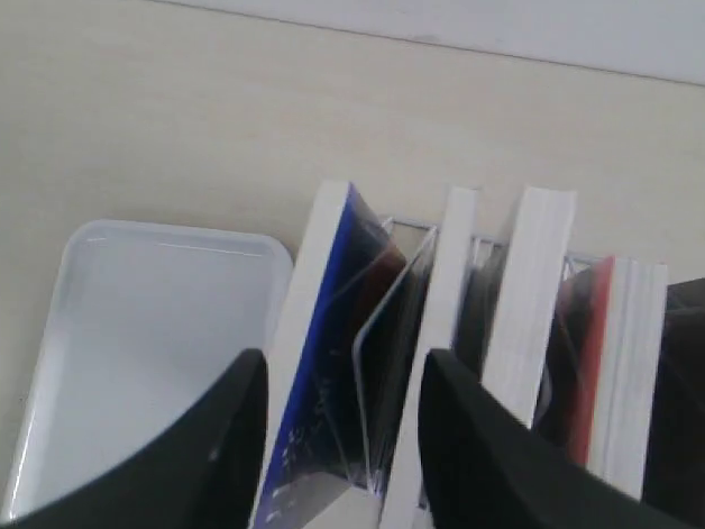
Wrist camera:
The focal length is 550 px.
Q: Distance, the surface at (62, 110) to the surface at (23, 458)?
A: 0.290 m
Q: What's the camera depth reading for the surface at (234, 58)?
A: 0.468 m
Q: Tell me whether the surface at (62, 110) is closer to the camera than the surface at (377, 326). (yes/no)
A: No
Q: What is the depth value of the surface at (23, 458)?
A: 0.429 m
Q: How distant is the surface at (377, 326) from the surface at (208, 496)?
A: 0.183 m
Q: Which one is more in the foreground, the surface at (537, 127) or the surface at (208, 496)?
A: The surface at (208, 496)
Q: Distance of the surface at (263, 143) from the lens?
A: 0.449 m
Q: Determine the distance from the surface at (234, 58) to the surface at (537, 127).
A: 0.256 m
